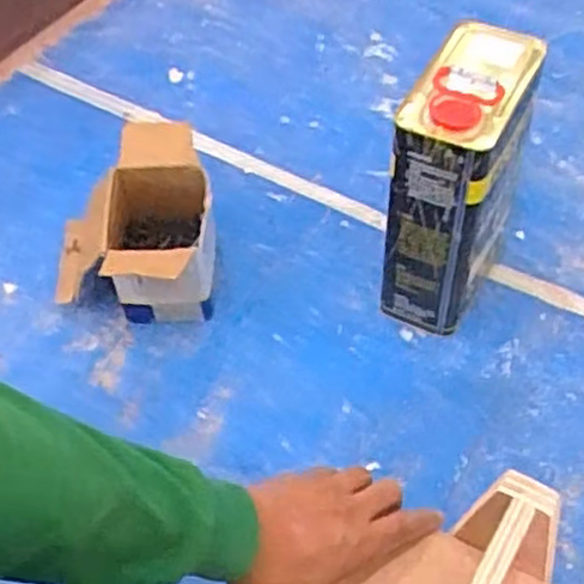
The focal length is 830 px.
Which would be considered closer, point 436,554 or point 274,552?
point 274,552

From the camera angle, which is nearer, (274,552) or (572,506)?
(274,552)

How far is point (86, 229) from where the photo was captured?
0.924 metres

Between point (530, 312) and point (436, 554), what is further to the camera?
point (530, 312)

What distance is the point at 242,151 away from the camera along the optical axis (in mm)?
1047

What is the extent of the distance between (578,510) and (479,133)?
336 mm

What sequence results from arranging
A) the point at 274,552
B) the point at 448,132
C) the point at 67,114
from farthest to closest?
the point at 67,114 → the point at 448,132 → the point at 274,552

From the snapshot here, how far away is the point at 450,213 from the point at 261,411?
0.858ft

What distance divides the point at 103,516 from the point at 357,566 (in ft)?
0.647

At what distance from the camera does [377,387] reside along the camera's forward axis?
2.658ft

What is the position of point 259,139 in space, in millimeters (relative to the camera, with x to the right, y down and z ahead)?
(-39, -184, 1062)

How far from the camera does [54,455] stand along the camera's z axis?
426 mm

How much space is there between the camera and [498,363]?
81.2cm

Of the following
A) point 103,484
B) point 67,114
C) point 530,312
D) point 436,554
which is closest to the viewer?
point 103,484

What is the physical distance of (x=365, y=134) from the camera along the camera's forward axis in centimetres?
102.2

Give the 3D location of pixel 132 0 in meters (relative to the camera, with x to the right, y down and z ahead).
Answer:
(-0.219, -0.397, 1.228)

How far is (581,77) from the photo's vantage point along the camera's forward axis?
3.548 ft

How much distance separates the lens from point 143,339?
0.868 metres

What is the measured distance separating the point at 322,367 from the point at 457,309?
0.483ft

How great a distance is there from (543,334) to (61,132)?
64.7cm

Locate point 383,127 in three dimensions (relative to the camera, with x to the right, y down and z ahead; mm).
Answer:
(108, -190, 1009)

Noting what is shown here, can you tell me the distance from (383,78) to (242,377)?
0.488 meters

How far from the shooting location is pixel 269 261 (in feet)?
3.033
